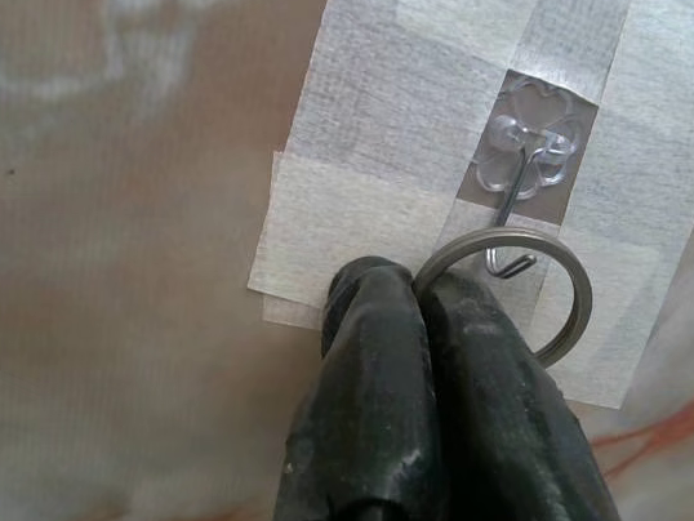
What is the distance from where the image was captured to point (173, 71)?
0.09 m

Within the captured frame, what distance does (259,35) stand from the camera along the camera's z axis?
0.303ft

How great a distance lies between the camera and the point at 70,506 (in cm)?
12.3

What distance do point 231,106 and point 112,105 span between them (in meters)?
0.02

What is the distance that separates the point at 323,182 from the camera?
10.3 cm

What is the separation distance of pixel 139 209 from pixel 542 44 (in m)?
0.08

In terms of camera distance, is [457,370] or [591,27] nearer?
[457,370]

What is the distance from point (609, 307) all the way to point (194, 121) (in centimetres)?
10.4

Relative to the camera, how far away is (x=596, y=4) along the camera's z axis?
9.9 cm

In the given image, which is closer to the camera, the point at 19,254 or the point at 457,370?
the point at 457,370

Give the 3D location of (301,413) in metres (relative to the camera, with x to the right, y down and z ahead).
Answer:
(-0.006, 0.019, 0.065)

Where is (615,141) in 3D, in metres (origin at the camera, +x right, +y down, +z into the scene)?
(0.058, -0.026, 0.110)

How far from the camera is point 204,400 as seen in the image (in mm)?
118

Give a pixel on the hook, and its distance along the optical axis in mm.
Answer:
[508,200], 111 mm

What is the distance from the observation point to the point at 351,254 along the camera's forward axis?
0.11 m

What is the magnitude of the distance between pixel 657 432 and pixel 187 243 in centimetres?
13.8

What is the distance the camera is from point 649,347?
13.4 centimetres
